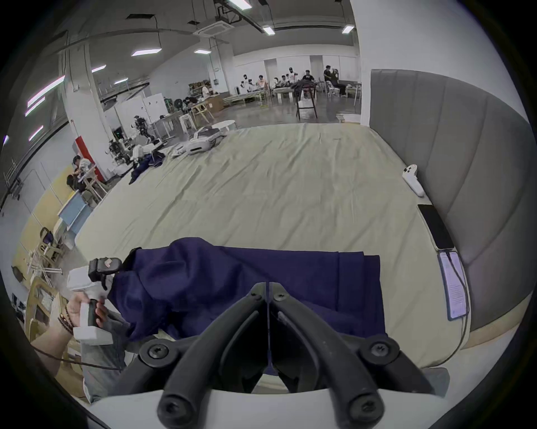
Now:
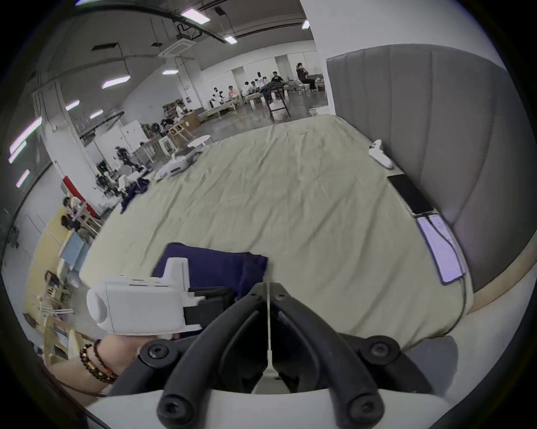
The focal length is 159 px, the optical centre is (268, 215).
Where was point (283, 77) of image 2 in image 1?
[315, 77]
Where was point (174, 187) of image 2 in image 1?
[192, 167]
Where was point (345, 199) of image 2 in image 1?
[378, 219]
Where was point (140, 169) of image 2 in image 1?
[156, 142]
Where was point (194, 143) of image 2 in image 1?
[218, 125]
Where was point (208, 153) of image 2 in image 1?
[232, 139]
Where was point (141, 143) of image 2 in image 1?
[161, 116]
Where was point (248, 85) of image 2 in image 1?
[278, 78]
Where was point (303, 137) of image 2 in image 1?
[337, 143]
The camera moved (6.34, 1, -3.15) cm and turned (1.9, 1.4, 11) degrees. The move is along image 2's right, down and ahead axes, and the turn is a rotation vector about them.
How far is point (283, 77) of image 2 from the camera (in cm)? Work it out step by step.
In image 1: (315, 77)
Lens distortion: too large to triangulate
Depth ~ 497.2 cm
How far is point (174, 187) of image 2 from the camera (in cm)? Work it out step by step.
In image 1: (192, 167)
Lens distortion: too large to triangulate
Depth ~ 70.3 cm
